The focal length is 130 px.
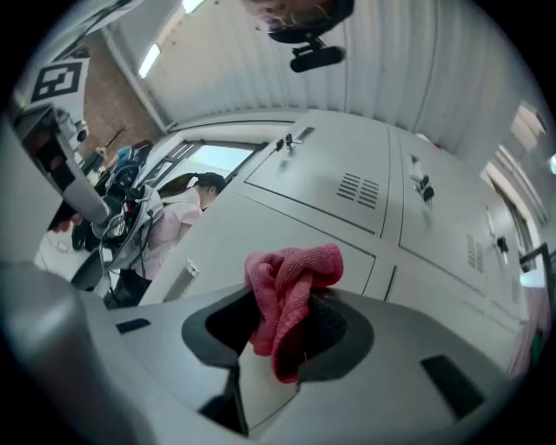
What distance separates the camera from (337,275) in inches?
3.29

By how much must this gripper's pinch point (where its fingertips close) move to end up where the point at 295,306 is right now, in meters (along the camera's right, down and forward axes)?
(0.018, -0.002, -0.038)

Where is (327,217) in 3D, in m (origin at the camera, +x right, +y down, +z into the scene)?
(0.074, -0.003, 0.190)

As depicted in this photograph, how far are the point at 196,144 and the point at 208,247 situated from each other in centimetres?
313.7

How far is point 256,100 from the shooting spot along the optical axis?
1.43 m

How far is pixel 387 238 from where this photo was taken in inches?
6.15

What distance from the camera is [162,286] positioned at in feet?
0.57

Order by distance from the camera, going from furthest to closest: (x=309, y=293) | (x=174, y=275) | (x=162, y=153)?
(x=162, y=153)
(x=174, y=275)
(x=309, y=293)

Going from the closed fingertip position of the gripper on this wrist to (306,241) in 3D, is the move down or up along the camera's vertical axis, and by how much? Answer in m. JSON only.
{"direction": "up", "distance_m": 0.024}

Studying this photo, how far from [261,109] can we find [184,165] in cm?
162.2

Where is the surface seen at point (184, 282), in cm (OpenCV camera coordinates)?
(-14.9, 10.0, 17.3)

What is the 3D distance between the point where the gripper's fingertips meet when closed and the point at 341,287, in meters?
0.10

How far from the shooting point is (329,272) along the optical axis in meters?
0.08

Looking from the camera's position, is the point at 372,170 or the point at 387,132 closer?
the point at 372,170

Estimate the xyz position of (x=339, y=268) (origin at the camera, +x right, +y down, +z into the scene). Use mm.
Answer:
(42, 33, 82)

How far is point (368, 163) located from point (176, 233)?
73.5cm

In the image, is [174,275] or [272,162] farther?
[272,162]

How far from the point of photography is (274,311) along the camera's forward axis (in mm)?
72

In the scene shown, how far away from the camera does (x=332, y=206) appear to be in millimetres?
198

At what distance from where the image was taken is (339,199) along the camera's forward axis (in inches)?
7.96

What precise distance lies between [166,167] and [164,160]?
41.3 centimetres

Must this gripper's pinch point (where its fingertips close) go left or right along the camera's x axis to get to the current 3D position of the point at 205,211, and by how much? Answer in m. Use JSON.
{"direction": "left", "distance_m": 0.135}

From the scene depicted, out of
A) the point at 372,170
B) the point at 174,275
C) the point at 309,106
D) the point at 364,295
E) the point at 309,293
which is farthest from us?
the point at 309,106

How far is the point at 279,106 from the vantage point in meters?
1.39

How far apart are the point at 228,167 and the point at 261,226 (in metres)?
1.76

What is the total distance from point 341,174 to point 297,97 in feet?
5.42
